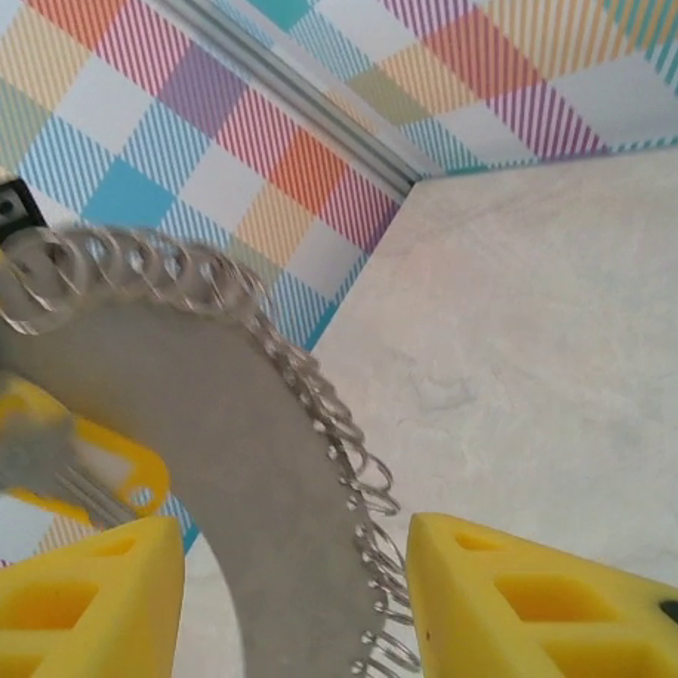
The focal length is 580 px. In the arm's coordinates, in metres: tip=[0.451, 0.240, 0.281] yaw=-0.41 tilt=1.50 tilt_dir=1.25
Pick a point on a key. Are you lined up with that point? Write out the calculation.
Key: at (31, 456)
Going straight down, the gripper lands: right of the picture
Offset right in the picture ≈ -0.048 m
Offset up in the picture ≈ 0.032 m
Picture right, in the arm's axes = (cos(yaw), sin(yaw)) = (cos(-0.41), sin(-0.41)) = (0.917, -0.399)
Picture up, in the arm's axes = (-sin(yaw), cos(yaw)) = (0.399, 0.917)
Move = offset right × picture right + offset up × picture up = -0.048 × (0.917, -0.399) + 0.032 × (0.399, 0.917) = (-0.031, 0.048) m
Goal = tip + move = (0.451, 0.240) + (-0.031, 0.048) = (0.420, 0.288) m
Distance to move = √((-0.031)² + 0.048²) = 0.057 m
Lined up (within 0.02 m)? 0.057 ≥ 0.02, so no
